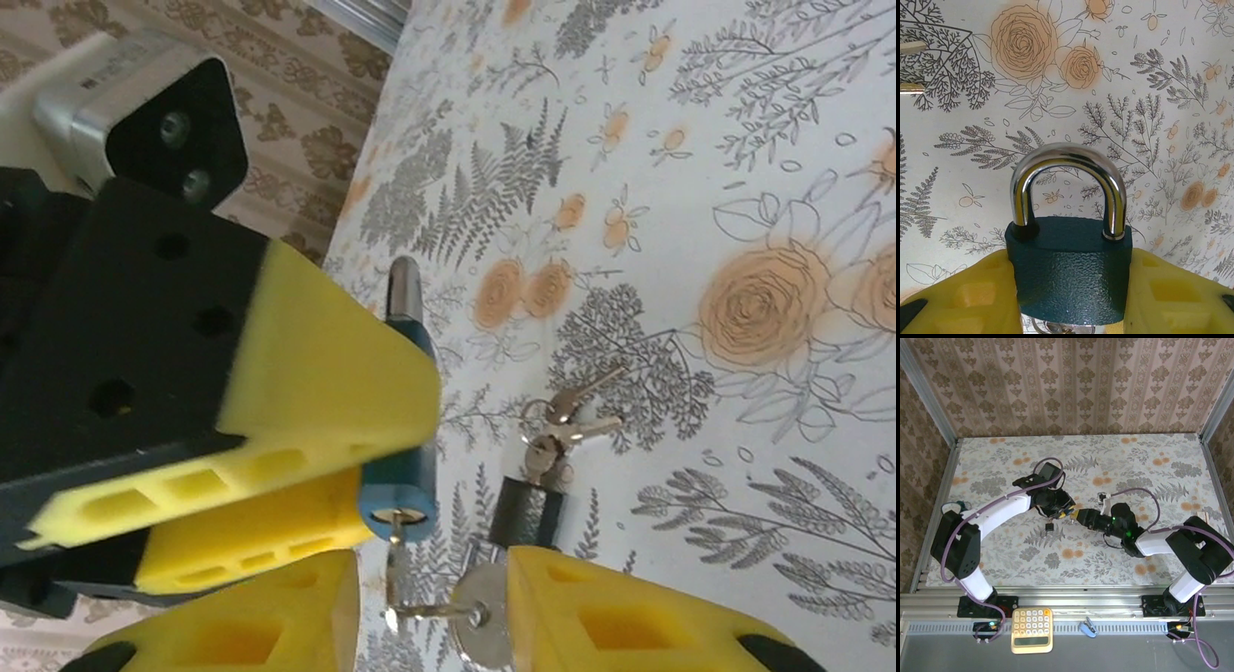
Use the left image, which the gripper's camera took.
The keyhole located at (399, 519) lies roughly 0.8 in from the fingertips.
